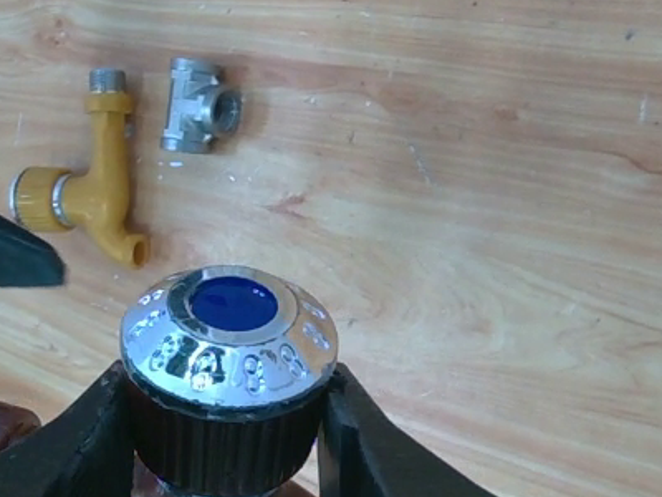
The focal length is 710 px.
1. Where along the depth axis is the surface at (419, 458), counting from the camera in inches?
3.7 inches
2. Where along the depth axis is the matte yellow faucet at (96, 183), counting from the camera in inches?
15.2 inches
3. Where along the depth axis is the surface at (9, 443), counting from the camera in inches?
5.8 inches
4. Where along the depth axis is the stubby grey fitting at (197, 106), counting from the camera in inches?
13.8 inches
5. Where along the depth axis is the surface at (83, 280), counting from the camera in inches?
16.7 inches
